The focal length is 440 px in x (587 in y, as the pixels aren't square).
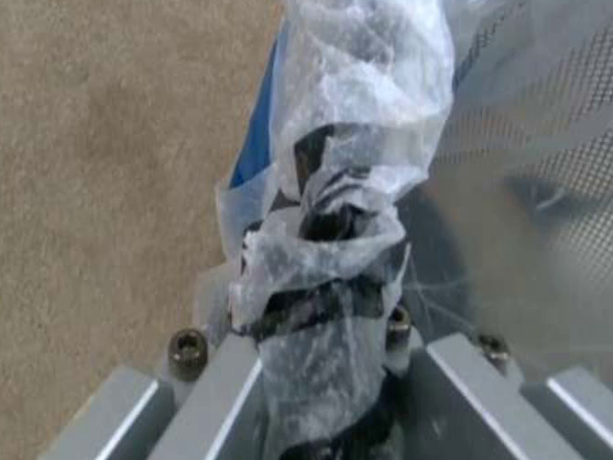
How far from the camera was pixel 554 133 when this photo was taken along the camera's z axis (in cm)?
22.6

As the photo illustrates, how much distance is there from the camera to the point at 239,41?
42.4 centimetres

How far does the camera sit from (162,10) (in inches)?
15.91

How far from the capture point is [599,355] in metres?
0.235

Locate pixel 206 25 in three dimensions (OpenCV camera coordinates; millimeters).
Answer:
(-95, -147, 416)

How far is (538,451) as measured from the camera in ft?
0.233

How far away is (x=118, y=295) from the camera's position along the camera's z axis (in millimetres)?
340

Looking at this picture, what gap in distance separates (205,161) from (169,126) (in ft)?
0.129

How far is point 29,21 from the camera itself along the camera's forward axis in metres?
0.360

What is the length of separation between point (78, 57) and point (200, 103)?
10.9 cm

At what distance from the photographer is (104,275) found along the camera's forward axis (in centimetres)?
34.0

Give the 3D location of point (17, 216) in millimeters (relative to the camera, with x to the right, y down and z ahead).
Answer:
(-225, -7, 325)

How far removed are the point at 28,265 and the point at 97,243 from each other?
0.052 meters

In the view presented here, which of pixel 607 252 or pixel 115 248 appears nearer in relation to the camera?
pixel 607 252

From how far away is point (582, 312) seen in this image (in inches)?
9.47

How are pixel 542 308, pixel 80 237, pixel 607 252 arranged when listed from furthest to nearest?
pixel 80 237, pixel 542 308, pixel 607 252

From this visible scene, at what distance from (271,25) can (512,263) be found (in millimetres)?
288

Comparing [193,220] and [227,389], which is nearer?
[227,389]

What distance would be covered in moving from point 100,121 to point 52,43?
6.9 cm

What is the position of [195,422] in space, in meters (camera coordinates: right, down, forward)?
(-0.019, 0.025, 0.075)

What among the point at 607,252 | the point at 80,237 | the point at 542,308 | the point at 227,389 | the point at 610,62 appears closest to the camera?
the point at 227,389

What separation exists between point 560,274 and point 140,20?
1.186 feet

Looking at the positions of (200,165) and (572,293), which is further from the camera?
(200,165)
